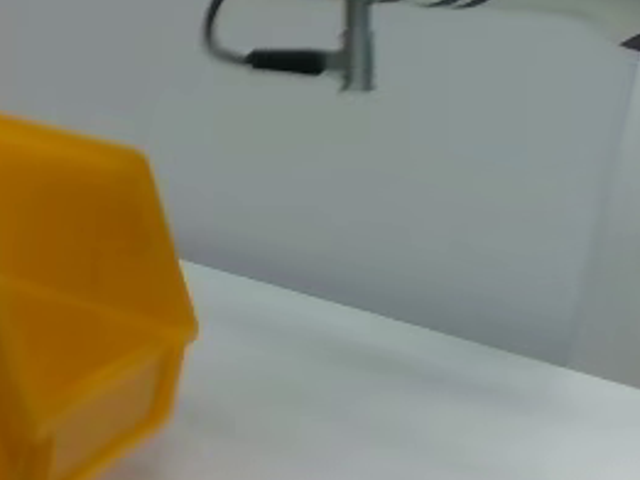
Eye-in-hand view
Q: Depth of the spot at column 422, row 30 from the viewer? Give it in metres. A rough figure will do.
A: Maybe 0.88 metres.
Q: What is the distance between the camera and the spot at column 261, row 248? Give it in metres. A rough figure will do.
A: Its depth is about 0.92 metres.
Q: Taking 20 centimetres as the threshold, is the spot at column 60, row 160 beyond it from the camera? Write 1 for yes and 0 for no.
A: 1
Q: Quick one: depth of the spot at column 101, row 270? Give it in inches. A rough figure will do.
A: 22 inches.
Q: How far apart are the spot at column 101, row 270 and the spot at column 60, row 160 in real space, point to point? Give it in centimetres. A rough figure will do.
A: I'd say 4 centimetres.
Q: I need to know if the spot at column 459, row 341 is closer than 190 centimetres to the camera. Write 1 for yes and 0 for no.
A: 1
